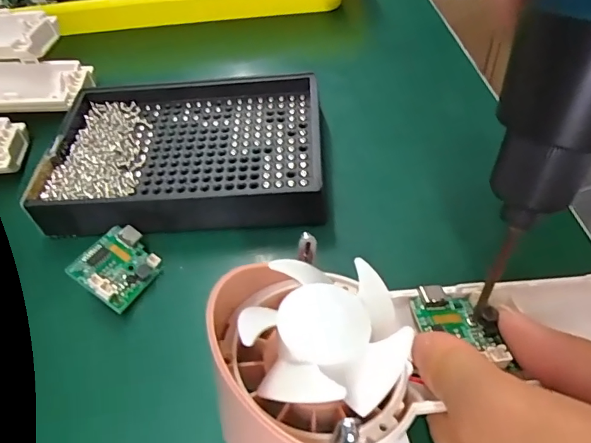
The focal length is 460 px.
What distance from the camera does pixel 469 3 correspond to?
89.6 centimetres

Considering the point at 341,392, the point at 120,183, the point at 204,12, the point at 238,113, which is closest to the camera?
the point at 341,392

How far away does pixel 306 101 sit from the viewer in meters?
0.254

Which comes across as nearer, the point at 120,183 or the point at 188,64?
the point at 120,183

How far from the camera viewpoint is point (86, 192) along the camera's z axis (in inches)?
8.61

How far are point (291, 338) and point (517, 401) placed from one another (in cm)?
5.6

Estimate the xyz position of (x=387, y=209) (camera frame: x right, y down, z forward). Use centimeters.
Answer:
(4.4, -0.6, 22.2)

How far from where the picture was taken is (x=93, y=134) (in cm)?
24.7

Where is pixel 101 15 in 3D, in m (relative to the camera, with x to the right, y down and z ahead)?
(-0.134, -0.142, 0.317)

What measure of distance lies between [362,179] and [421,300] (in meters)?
0.089

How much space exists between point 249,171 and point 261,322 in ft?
0.353

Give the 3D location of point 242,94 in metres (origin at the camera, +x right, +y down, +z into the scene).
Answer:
(-0.030, -0.071, 0.259)

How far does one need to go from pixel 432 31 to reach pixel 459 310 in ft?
0.738

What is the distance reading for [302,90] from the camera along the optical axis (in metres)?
0.257

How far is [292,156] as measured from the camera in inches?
8.97

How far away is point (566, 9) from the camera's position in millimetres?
92

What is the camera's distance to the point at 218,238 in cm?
22.0

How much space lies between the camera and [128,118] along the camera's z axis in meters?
0.256

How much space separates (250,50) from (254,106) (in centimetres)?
10.3

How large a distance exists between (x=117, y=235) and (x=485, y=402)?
0.535 feet

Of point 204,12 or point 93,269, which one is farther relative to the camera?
point 204,12

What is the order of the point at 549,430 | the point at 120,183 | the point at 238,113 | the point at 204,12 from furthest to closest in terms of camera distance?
the point at 204,12, the point at 238,113, the point at 120,183, the point at 549,430

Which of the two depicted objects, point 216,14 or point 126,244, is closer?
point 126,244
